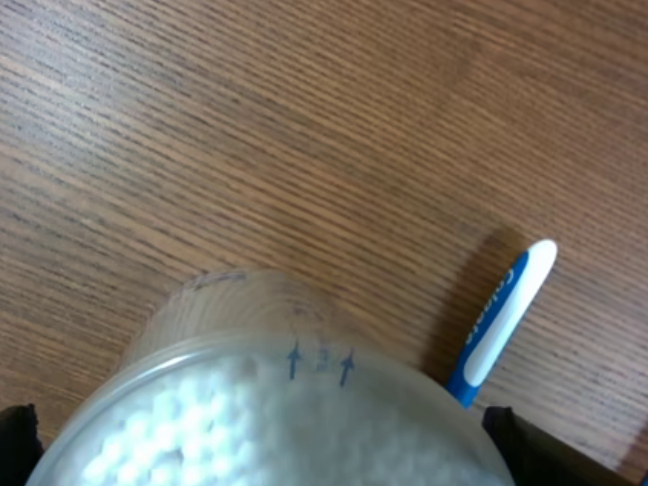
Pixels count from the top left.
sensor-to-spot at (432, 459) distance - 7.6 centimeters
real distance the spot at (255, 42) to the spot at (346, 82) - 2.9 centimeters
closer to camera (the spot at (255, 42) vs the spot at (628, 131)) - the spot at (255, 42)
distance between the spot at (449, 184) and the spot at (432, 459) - 10.1 centimeters
